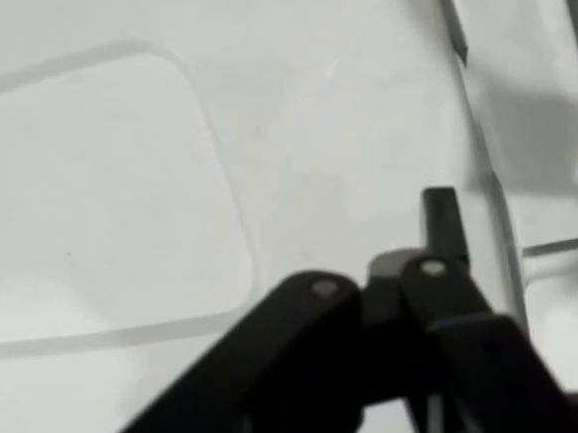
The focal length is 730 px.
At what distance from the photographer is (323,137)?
0.754 ft

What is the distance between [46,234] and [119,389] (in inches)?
2.57

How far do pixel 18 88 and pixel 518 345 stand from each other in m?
0.23

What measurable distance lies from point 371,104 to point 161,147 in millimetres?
78

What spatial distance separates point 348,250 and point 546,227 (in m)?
0.06

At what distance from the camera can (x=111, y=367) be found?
0.30 metres

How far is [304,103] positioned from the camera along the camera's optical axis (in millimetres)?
229

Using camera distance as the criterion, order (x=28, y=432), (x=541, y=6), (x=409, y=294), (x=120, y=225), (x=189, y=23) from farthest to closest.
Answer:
(x=28, y=432) > (x=120, y=225) > (x=189, y=23) > (x=541, y=6) > (x=409, y=294)

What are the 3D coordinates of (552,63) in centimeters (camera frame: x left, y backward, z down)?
(-7.4, -19.5, -4.3)

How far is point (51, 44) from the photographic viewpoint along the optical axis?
0.26m

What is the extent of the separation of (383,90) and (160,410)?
0.14 metres

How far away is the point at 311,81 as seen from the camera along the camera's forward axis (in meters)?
0.23

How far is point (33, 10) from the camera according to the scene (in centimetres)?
26.3

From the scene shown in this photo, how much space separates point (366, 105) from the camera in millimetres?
220

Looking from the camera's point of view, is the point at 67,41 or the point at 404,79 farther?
the point at 67,41

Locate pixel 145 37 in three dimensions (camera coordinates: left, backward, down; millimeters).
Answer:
(46, -247, -59)

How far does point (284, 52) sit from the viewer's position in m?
0.23

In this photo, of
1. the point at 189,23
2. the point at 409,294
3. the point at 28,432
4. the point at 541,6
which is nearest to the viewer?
the point at 409,294

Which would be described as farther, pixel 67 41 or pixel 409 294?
pixel 67 41

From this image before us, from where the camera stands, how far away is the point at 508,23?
7.74 inches

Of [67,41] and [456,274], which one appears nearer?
[456,274]

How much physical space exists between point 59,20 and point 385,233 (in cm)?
13.2

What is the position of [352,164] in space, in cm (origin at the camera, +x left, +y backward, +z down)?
(-2.0, -22.8, -1.6)
